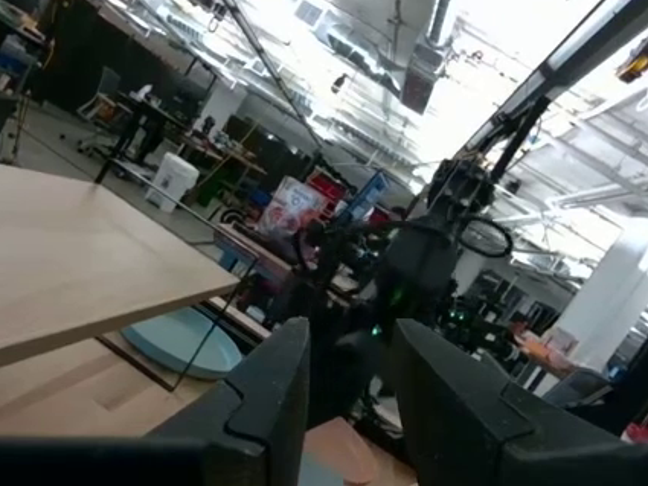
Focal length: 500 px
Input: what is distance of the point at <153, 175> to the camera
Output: 4.762 m
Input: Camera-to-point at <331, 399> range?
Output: 0.415 m
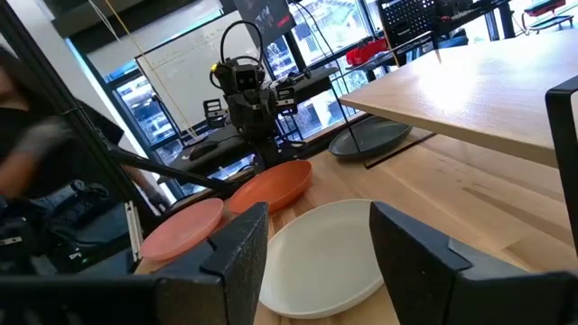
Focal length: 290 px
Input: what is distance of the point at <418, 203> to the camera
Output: 0.403 m
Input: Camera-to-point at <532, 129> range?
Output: 0.172 m
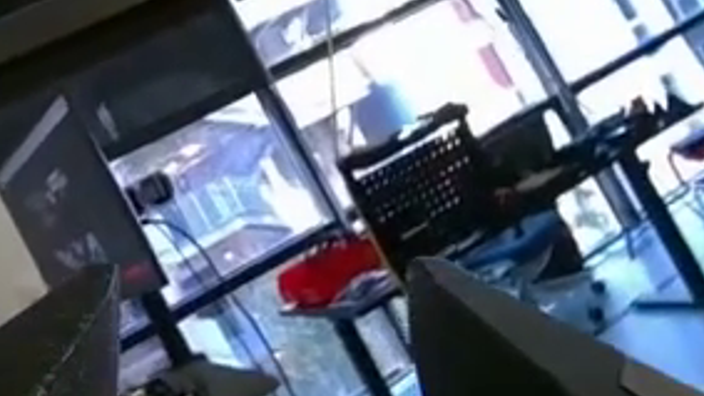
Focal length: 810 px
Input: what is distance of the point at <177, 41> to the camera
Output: 3.989 m
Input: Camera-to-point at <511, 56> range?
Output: 4.680 m
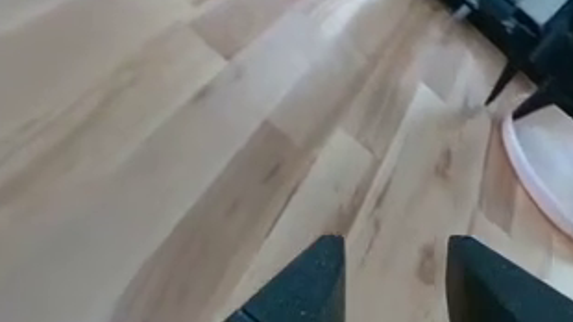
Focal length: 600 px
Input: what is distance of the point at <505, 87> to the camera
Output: 0.662 m
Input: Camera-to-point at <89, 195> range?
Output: 0.303 m
